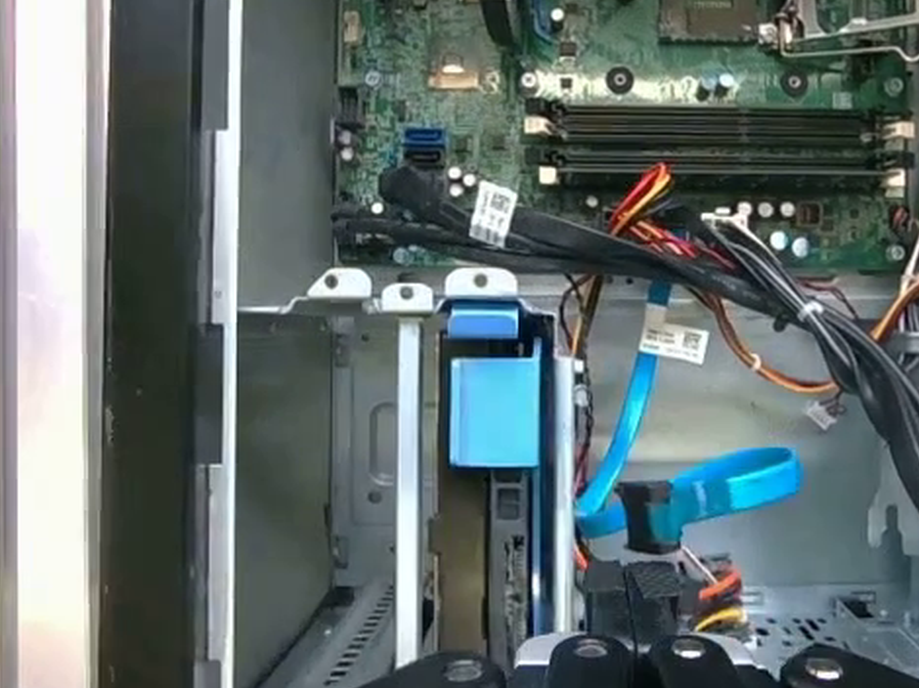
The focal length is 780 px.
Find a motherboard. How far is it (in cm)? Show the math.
Position in the image: (583, 2)
Edge pixels: (340, 29), (905, 48)
Apparent size = √((905 - 340)² + (48 - 29)²) = 565 px
True size ≈ 23.5 cm
Distance = focal length × true size / apparent size = 780 × 23.5 / 565 = 32.4 cm
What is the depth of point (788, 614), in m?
0.332
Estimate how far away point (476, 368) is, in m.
0.188
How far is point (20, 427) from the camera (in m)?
0.342
